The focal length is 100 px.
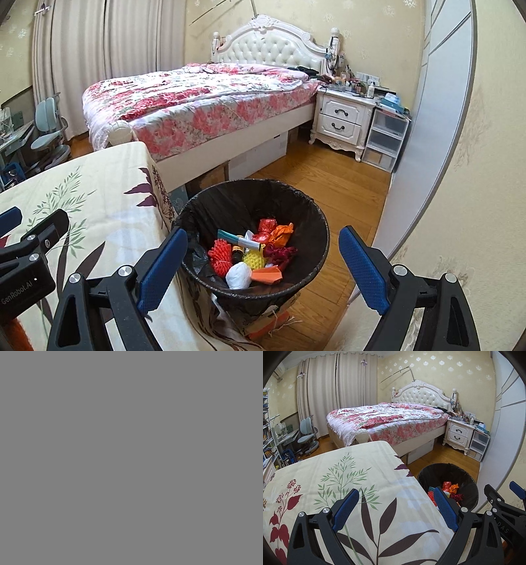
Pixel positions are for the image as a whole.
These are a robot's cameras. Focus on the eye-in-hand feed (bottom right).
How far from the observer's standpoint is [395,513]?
19.6 centimetres

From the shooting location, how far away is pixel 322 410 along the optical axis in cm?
191.6

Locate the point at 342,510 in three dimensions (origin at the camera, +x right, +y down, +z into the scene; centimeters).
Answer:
(-4.7, 4.3, 7.3)

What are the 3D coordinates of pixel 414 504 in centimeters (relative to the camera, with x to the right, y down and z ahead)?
(4.5, 9.9, 21.9)

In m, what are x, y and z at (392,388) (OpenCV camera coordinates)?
(-0.067, -2.257, 2.535)

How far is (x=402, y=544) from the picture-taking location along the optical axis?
141mm

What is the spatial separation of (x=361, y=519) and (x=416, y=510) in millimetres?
120

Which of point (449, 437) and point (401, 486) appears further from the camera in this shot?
point (449, 437)

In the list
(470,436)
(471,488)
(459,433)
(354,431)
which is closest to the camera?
(471,488)

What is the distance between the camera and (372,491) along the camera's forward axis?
242 mm

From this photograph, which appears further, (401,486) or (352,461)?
(352,461)

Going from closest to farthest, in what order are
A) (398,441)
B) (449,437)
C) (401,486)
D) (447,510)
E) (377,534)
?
(447,510)
(377,534)
(401,486)
(398,441)
(449,437)

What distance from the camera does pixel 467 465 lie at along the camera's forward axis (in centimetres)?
135.8

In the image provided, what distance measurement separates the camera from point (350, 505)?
0.090 metres

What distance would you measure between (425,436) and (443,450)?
2.224ft

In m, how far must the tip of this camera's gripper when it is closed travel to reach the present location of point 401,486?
0.135

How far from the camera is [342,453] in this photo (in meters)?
0.392

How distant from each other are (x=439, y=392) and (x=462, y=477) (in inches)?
85.77

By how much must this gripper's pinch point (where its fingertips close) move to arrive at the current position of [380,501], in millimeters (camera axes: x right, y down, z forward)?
(-33, 57, 91)

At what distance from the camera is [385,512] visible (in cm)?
19.9

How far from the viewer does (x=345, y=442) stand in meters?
0.681

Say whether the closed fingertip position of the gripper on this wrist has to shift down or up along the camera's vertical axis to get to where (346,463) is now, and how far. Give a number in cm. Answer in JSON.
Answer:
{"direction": "up", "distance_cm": 2.7}

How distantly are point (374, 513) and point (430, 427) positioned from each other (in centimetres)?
132.5

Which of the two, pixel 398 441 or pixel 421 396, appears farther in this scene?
pixel 421 396

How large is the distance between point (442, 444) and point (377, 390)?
111.54 inches

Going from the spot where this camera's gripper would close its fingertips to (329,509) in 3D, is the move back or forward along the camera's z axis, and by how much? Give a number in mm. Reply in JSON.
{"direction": "back", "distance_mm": 66}

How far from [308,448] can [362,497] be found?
2.522 metres
